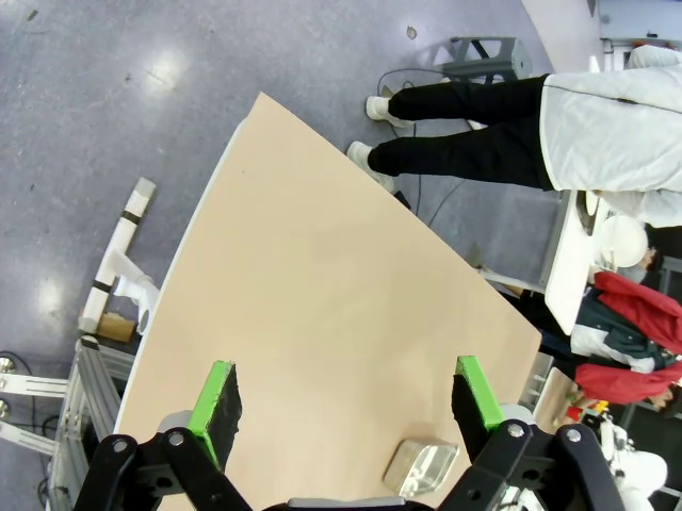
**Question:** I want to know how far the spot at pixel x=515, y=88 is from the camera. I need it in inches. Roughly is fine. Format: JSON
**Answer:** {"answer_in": 43}

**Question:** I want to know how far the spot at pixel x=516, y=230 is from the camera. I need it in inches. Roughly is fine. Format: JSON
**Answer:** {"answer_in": 106}

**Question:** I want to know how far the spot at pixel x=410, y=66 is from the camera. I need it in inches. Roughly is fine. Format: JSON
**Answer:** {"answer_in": 69}

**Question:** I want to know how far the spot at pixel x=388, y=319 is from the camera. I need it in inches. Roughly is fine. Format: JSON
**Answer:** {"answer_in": 23}

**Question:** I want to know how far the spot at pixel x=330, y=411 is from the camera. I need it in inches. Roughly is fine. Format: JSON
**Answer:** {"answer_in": 21}

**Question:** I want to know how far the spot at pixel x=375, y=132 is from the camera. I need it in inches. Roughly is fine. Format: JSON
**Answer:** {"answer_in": 66}

